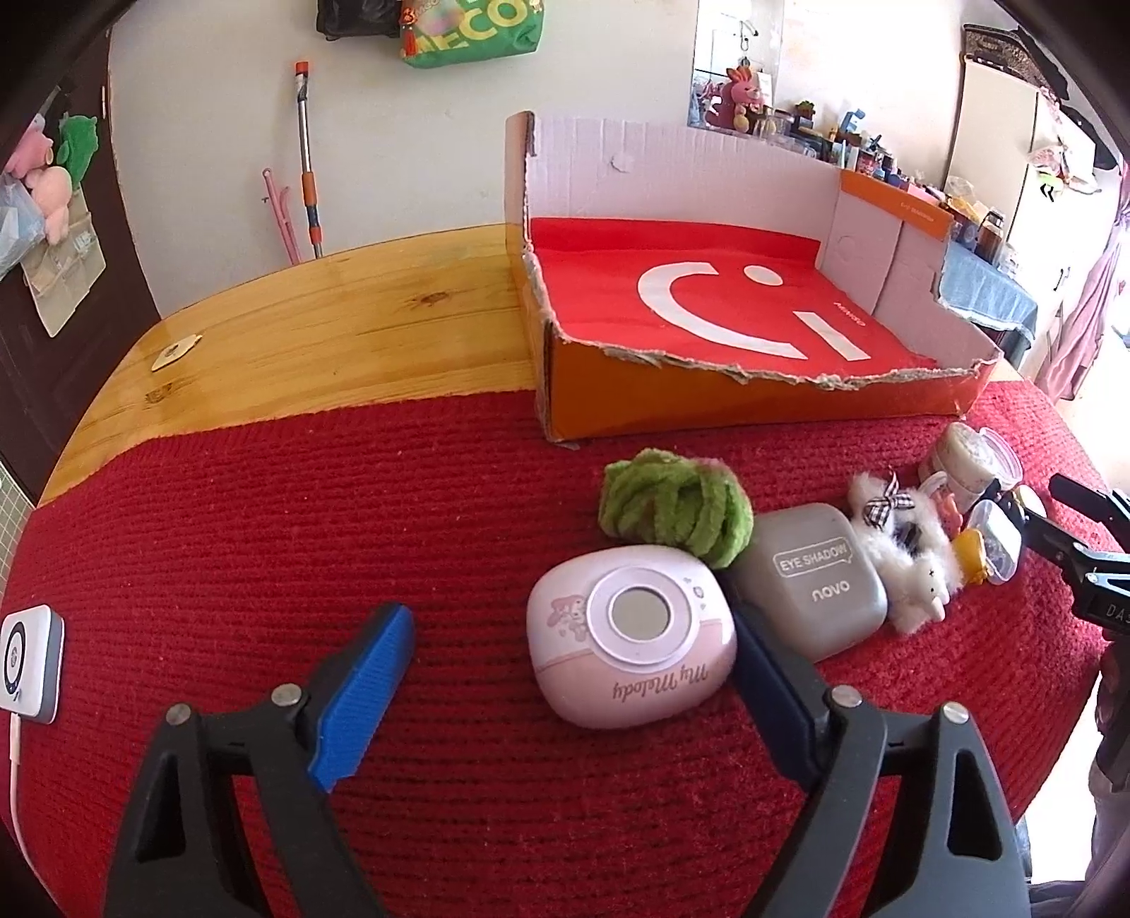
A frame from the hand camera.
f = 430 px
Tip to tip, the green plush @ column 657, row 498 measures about 4.4 centimetres.
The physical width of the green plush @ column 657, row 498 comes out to 2.4 centimetres.
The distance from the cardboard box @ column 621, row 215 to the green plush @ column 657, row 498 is 26.2 centimetres.
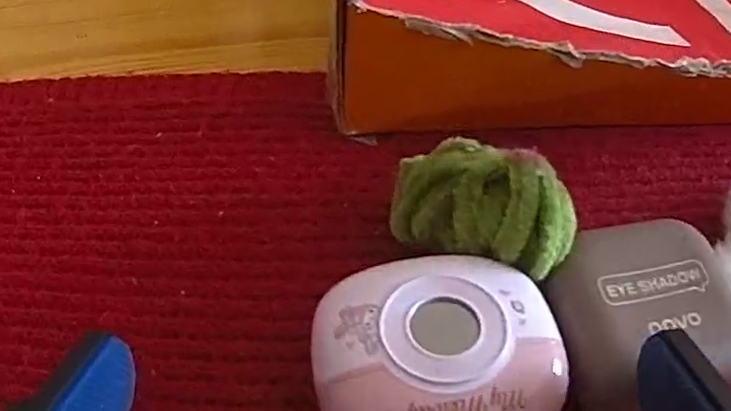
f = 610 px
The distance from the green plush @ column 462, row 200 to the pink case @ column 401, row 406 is 4.8 centimetres.
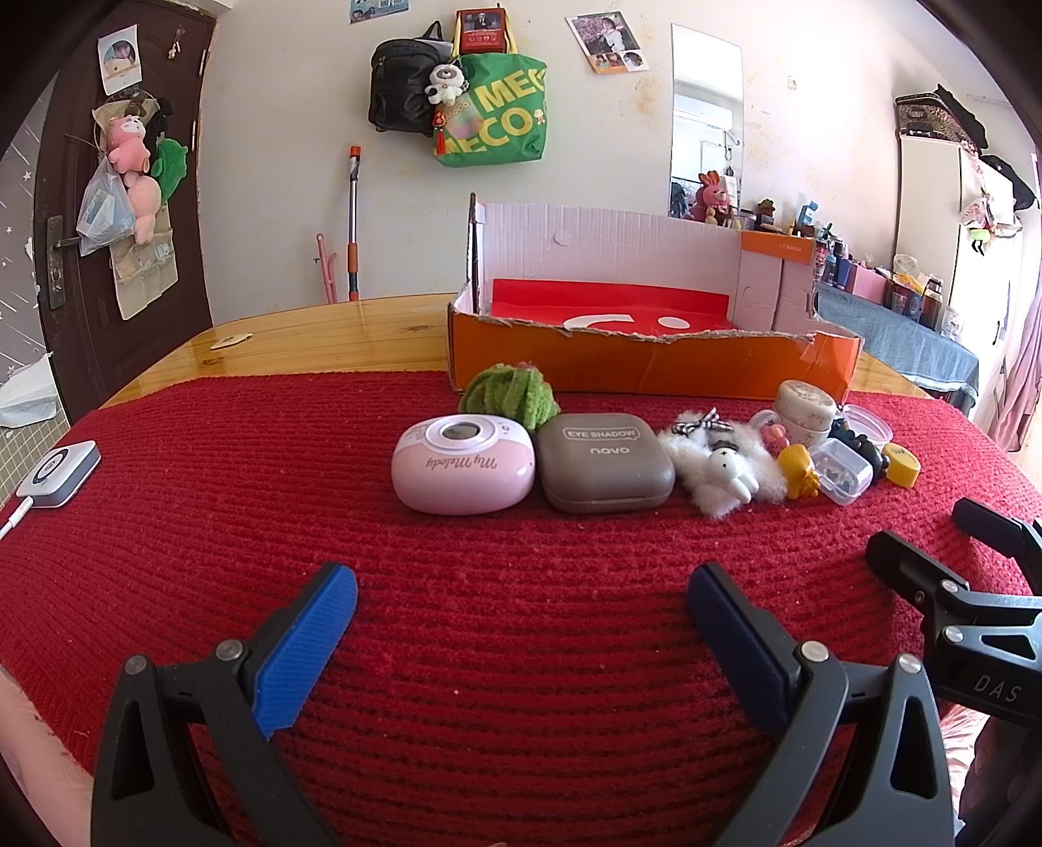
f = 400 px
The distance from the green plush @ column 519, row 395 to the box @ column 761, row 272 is 32.4 centimetres.
